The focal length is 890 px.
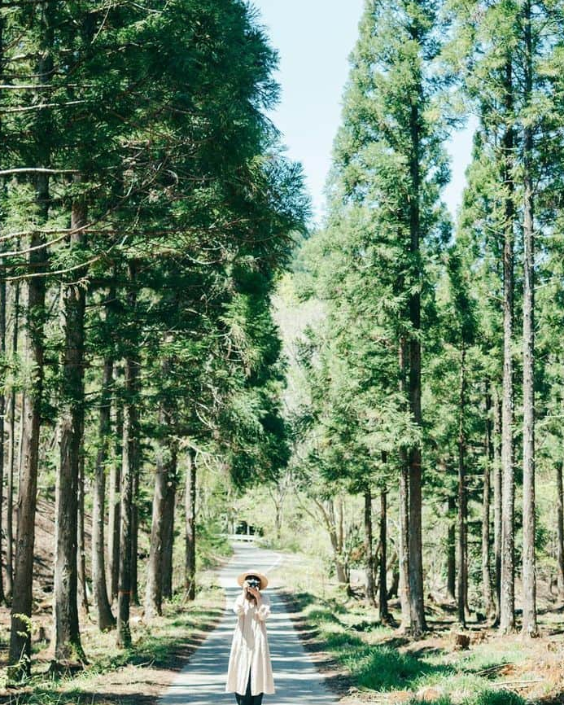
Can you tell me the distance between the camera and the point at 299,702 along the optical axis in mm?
13540

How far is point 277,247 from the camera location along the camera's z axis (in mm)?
15850

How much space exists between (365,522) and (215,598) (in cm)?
1148

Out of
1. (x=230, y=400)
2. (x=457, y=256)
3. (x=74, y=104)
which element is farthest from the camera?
(x=457, y=256)

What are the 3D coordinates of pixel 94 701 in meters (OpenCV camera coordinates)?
(-2.72, 5.04, 12.59)

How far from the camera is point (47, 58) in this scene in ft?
49.6

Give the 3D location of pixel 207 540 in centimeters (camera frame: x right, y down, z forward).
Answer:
(-410, 1032, 4837)

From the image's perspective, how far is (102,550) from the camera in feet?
74.3

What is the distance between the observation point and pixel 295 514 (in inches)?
2318

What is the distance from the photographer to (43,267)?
49.2 ft

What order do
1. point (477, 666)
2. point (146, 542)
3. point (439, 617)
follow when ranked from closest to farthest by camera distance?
point (477, 666) → point (439, 617) → point (146, 542)

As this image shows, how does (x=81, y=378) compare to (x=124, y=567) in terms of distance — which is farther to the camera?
(x=124, y=567)

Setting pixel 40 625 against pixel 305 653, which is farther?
pixel 40 625

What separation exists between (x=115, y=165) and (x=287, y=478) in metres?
43.3

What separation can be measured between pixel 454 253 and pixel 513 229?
106 inches

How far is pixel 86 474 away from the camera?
93.9 ft

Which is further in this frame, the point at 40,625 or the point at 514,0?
the point at 40,625

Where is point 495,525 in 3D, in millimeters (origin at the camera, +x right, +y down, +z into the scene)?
(10076, 8204, 42506)

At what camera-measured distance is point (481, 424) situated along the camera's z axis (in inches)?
1334

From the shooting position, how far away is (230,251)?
16.3 m

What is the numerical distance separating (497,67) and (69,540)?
47.7 ft

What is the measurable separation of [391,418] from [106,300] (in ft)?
29.7

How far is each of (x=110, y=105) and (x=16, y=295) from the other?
687 inches
